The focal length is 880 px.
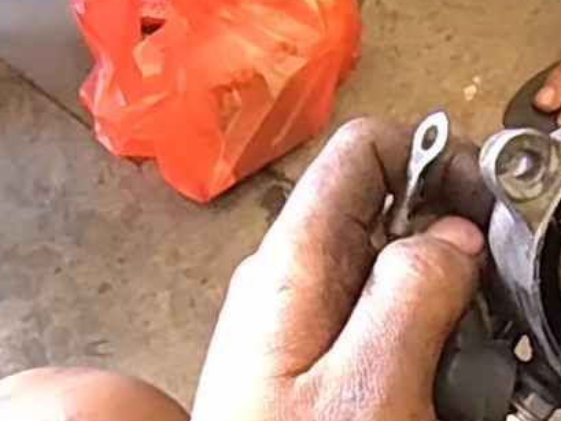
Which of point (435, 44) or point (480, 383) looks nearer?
point (480, 383)

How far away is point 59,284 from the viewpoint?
766 millimetres

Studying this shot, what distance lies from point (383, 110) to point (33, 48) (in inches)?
13.71

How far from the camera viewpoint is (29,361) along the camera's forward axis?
0.740m

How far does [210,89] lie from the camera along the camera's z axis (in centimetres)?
72.3

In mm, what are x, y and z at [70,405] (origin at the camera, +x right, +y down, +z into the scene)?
(-69, 64, 291)

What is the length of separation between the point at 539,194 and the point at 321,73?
1.878ft

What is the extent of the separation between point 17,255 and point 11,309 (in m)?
0.048

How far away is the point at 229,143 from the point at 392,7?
0.800 ft

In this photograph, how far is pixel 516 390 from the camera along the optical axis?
7.50 inches

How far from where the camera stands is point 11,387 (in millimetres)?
317

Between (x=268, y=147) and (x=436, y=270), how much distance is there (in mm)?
565

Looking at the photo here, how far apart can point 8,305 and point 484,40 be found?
0.500 m

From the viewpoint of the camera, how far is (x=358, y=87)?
0.818 m

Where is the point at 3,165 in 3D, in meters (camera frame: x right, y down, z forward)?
(-0.252, -0.041, 0.811)

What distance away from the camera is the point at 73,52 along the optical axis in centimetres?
87.2

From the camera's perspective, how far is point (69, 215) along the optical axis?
2.595 feet

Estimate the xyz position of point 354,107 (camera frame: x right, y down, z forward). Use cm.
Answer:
(6.8, -9.4, 80.9)

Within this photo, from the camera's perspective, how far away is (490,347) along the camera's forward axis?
19.5 cm
